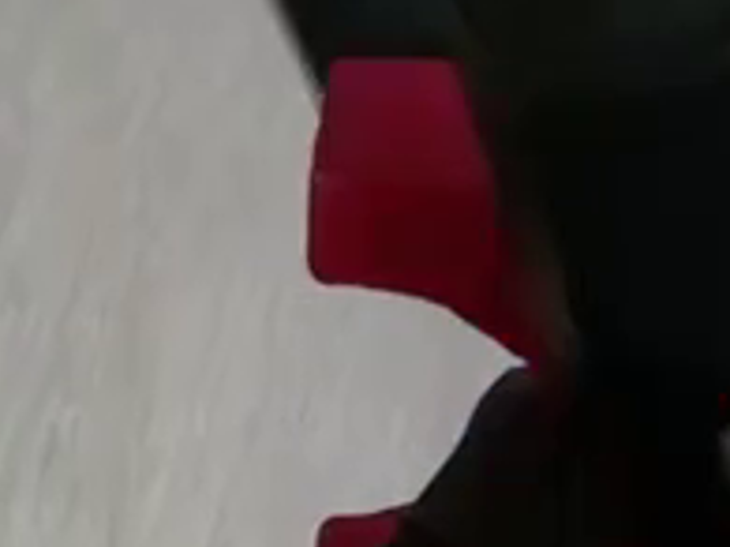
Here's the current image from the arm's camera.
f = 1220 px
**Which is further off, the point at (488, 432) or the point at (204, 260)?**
The point at (204, 260).

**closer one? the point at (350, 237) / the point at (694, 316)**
The point at (694, 316).

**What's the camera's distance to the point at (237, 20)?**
~360 millimeters.

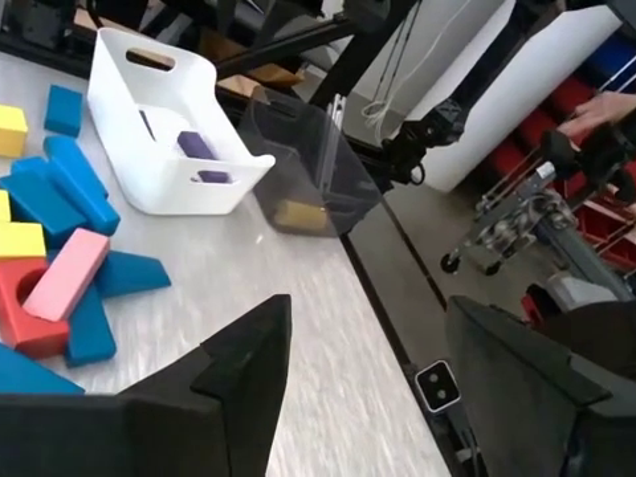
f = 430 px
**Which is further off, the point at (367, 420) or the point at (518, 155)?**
The point at (518, 155).

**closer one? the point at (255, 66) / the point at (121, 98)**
The point at (121, 98).

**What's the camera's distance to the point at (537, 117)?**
~3295 millimeters.

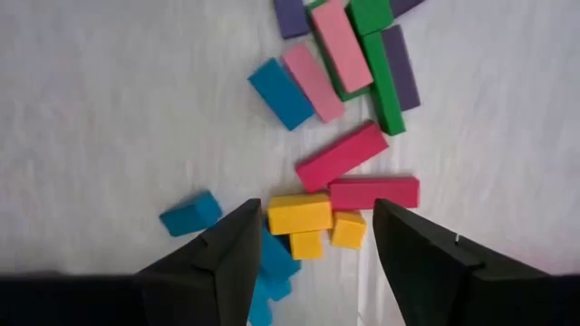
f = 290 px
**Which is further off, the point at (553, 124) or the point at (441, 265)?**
The point at (553, 124).

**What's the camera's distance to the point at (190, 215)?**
~297 millimeters.

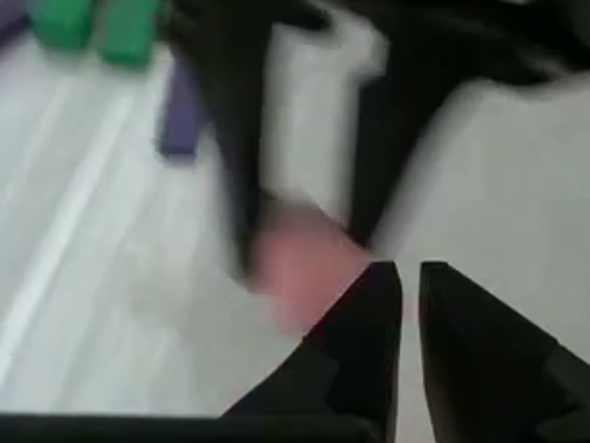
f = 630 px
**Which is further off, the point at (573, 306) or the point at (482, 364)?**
The point at (573, 306).

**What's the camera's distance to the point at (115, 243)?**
~370 millimeters.

